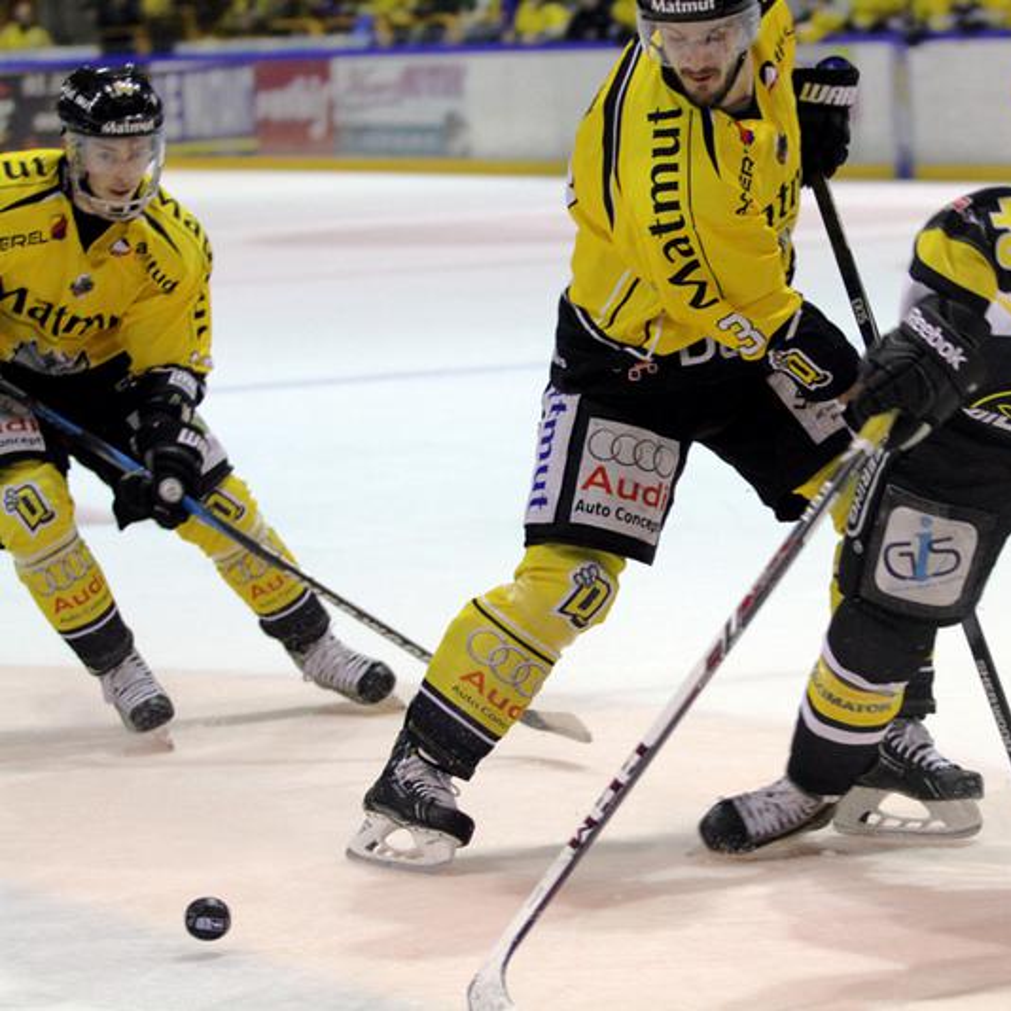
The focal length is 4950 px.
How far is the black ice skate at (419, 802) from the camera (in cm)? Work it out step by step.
Edge pixels: (421, 747), (354, 859)
Real span ~ 18.5 cm
Span in the image = sqrt((421 - 354)**2 + (859 - 747)**2) = 131 px
Depth = focal length * real span / span in the image = 4950 * 18.5 / 131 = 699.0 cm
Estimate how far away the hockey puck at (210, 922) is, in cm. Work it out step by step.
Edge pixels: (183, 919), (231, 919)
Real span ~ 6.2 cm
Span in the image = 231 - 183 = 48 px
Depth = focal length * real span / span in the image = 4950 * 6.2 / 48 = 639.4 cm
